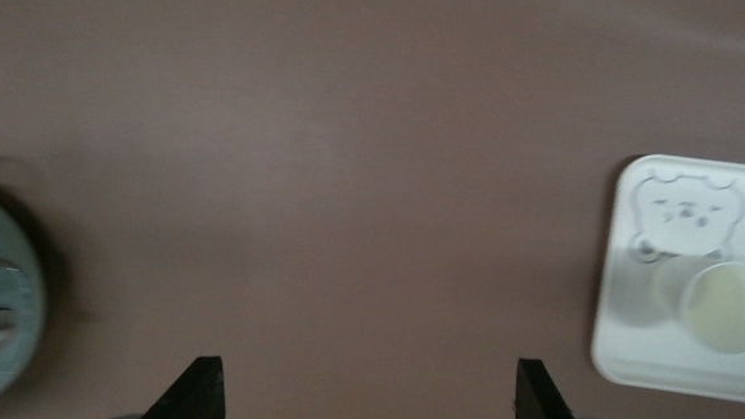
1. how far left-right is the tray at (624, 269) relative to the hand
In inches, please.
8.9 inches right
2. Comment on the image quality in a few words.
Dim, slightly soft and grainy.
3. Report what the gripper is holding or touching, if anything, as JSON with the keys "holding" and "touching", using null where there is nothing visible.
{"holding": null, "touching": null}
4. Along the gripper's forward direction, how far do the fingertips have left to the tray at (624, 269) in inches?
~12.3 inches
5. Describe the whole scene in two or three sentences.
A plain brownish surface fills most of the view, with two dark gripper fingers showing at the bottom edge. On the right is a white tray with rounded corners and a line-drawn bear face, with a pale, round-topped object resting on it. At the left edge, part of a round, pale greenish-grey object can be seen.
